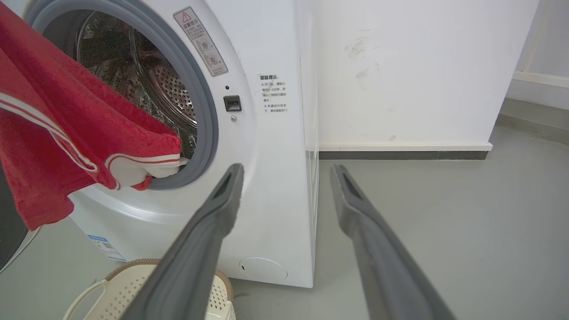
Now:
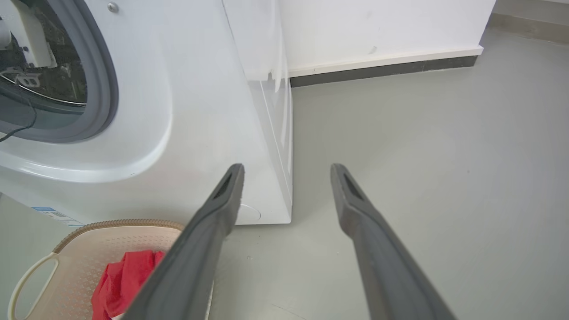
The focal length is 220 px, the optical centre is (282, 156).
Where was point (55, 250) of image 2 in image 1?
[107, 278]
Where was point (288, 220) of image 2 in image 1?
[310, 285]
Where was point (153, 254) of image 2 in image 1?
hidden
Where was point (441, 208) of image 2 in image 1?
[455, 291]
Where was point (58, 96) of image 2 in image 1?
hidden
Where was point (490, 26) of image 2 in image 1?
[500, 125]
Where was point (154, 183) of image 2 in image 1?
hidden
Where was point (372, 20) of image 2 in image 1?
[392, 116]
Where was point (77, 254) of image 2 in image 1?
[120, 285]
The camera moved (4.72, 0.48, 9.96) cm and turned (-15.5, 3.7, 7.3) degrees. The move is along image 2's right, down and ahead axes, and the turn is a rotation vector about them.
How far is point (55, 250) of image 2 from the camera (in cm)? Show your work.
Same point in image 1: (107, 278)
Lens distortion: too large to triangulate
Depth ≈ 39.1 cm
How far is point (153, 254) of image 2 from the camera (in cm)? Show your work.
Same point in image 1: hidden, so can't triangulate
Depth ≈ 46.9 cm
